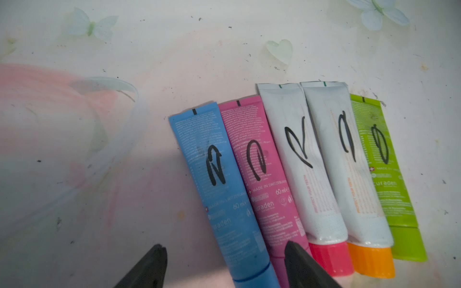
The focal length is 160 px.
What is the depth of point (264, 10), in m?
0.198
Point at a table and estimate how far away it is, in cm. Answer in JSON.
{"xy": [99, 200], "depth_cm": 12.2}
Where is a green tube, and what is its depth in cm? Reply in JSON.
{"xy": [381, 162], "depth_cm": 14.6}
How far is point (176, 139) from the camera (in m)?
0.142
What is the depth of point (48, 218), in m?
0.115
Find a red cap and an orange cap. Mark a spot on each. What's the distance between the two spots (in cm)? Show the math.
Red cap: pixel (331, 260), depth ≈ 11.1 cm
Orange cap: pixel (371, 261), depth ≈ 11.7 cm
Offset in the image plane ≈ 3.3 cm
Depth offset = 11.7 - 11.1 = 0.6 cm
Total distance = √(offset in the image plane² + depth offset²) = √(3.3² + 0.6²) = 3.4 cm
